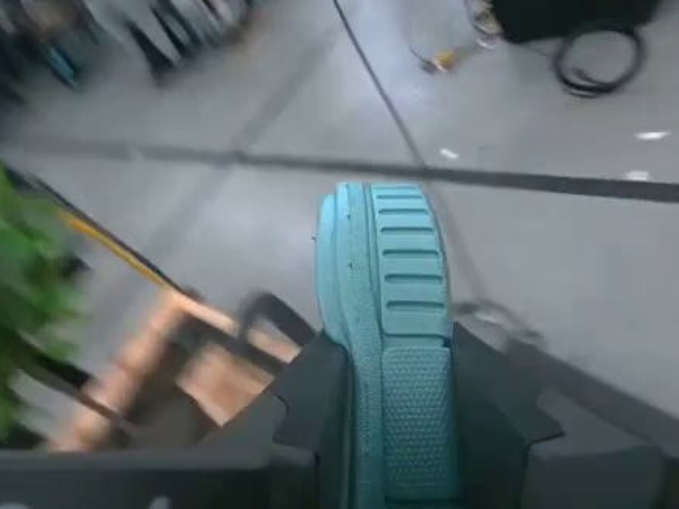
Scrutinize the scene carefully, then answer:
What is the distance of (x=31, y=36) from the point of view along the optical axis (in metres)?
3.839

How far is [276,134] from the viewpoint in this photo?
2728 millimetres

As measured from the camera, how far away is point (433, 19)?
2605 mm

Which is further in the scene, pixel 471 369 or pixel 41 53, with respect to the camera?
pixel 41 53

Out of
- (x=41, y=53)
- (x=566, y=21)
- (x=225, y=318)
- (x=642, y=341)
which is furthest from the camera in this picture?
(x=41, y=53)

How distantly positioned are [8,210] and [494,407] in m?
0.383

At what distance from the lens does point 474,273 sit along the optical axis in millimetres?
1586

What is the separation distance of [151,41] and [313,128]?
1948 millimetres

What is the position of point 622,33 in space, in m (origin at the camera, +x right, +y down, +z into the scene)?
(1.029, -0.805, 1.811)

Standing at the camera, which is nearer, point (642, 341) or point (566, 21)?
point (642, 341)

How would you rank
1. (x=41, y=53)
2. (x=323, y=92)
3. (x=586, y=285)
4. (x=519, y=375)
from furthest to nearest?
(x=41, y=53)
(x=323, y=92)
(x=586, y=285)
(x=519, y=375)

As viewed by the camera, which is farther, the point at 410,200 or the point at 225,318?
the point at 225,318

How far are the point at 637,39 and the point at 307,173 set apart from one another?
139.7 centimetres

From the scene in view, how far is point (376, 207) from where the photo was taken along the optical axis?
107 mm

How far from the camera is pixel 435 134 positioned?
6.742 feet

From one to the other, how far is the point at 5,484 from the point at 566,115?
1.962 metres

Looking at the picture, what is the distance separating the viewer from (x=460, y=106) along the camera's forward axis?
2077 millimetres

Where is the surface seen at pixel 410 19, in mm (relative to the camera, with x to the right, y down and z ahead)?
(387, -1281, 2736)

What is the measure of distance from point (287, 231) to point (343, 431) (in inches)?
82.95

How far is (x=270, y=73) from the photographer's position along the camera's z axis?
3.251m

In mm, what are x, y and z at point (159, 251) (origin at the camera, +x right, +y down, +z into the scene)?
(-930, -17, 2622)

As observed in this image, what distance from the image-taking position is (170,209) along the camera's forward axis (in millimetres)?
2842

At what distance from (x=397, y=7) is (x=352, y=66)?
504 mm
